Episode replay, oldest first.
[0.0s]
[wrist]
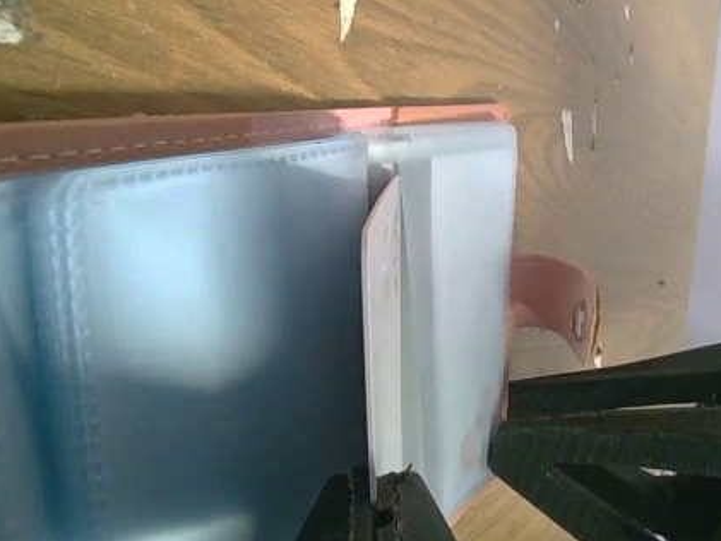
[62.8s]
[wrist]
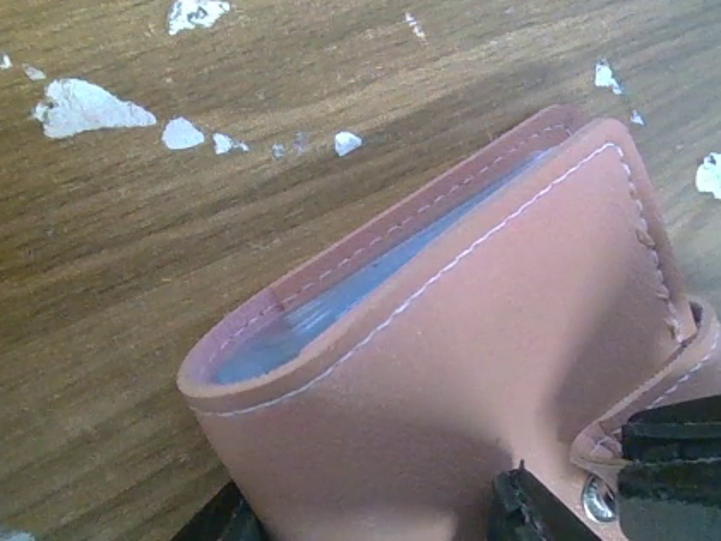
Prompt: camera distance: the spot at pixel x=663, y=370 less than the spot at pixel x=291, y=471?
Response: no

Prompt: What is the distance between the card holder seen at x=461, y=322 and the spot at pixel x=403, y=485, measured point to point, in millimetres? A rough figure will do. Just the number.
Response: 22

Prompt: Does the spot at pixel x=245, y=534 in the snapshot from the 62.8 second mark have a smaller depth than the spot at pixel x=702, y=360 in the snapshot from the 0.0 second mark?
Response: yes

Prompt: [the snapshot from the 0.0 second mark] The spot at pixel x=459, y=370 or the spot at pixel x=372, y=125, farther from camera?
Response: spot at pixel x=459, y=370

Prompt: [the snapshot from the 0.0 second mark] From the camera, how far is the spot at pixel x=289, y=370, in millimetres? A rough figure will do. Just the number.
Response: 100

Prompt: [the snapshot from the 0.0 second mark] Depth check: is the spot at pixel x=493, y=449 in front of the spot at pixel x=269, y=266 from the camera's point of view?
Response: no

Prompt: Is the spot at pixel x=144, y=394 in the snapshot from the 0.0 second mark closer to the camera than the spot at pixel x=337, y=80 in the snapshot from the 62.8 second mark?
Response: yes

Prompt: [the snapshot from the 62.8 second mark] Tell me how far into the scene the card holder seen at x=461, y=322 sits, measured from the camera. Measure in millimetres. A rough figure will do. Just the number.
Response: 86

